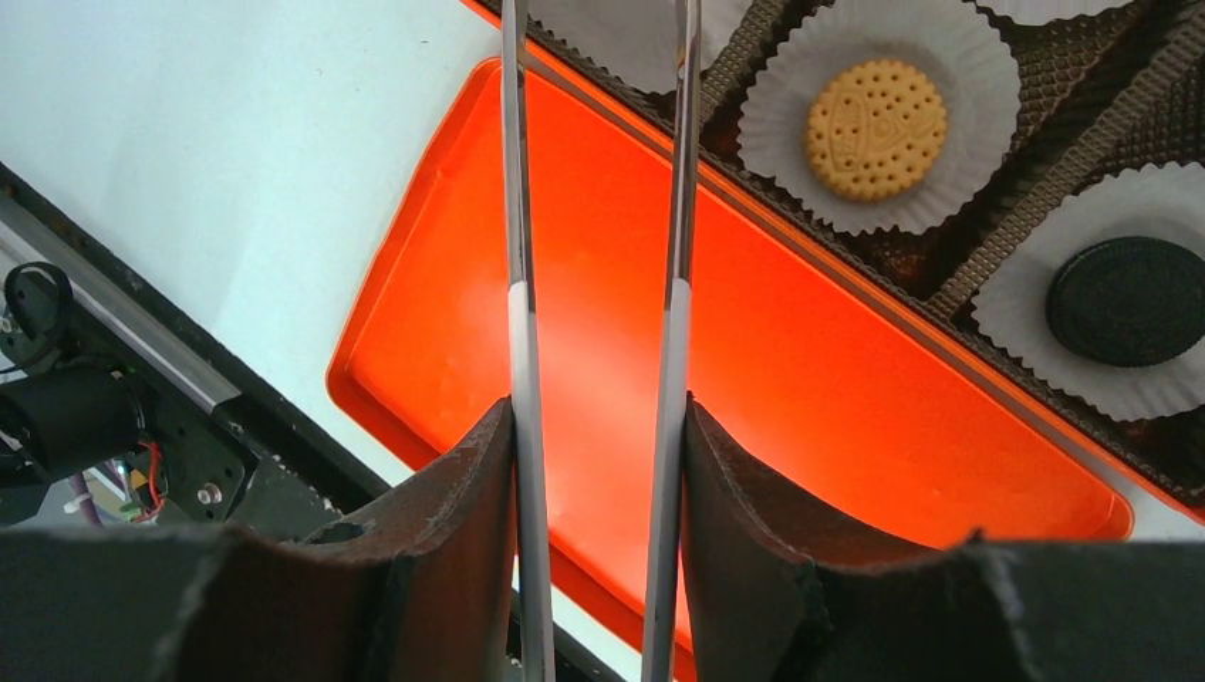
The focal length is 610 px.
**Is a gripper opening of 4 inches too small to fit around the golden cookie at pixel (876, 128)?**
No.

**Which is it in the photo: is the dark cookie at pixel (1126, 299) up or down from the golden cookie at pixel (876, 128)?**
Down.

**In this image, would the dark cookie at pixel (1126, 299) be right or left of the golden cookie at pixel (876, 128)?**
Right.

